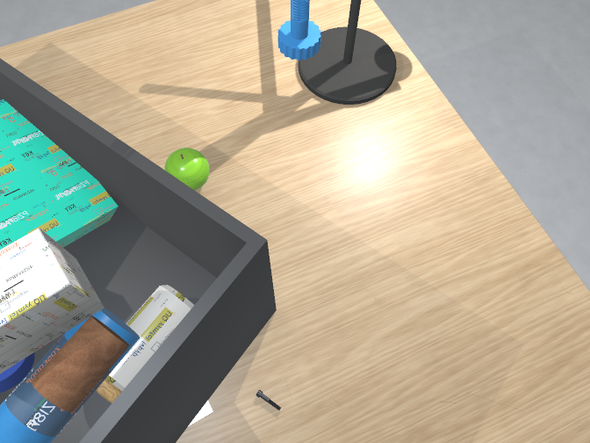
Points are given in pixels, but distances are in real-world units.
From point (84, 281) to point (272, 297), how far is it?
0.642 feet

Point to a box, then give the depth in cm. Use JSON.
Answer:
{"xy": [9, 308], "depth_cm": 35.2}

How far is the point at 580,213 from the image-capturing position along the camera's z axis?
4.796 ft

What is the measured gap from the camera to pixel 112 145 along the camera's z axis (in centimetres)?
41.0

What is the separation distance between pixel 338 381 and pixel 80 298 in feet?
0.994

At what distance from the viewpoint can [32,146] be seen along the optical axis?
0.549 metres

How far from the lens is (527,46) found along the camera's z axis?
5.841 feet

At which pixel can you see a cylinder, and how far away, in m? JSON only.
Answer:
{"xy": [79, 365], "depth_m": 0.376}

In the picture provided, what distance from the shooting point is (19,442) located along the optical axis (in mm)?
393

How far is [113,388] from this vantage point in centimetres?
46.3

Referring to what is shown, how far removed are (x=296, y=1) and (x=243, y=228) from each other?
0.245 meters

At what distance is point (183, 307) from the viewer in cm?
49.9

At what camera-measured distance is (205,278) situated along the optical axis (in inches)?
22.91

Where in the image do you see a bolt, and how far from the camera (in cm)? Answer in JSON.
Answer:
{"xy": [299, 31], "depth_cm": 49.0}

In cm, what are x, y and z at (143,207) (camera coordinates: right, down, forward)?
(-17.8, -1.6, 52.7)

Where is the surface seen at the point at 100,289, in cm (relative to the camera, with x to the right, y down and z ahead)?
(-25.1, 8.8, 57.4)
